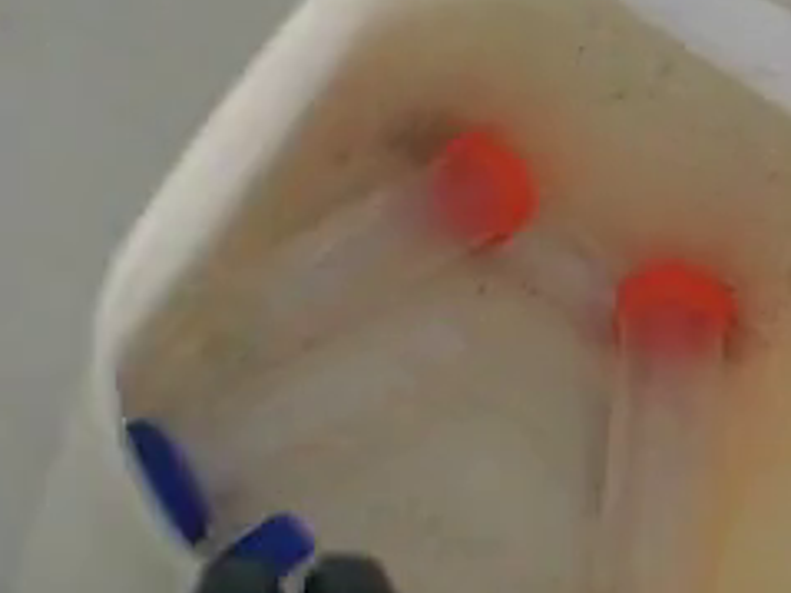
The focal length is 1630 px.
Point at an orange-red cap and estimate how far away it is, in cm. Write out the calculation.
Pixel: (481, 177)
Endpoints: (457, 138), (506, 236)
Span in the image = √((506 − 457)² + (236 − 138)²) = 110 px
Real span ≈ 3.3 cm
Depth = focal length × real span ÷ span in the image = 1630 × 3.3 ÷ 110 = 48.9 cm
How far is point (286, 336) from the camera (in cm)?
45.5
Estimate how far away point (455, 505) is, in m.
0.444
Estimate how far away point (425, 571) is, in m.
0.431
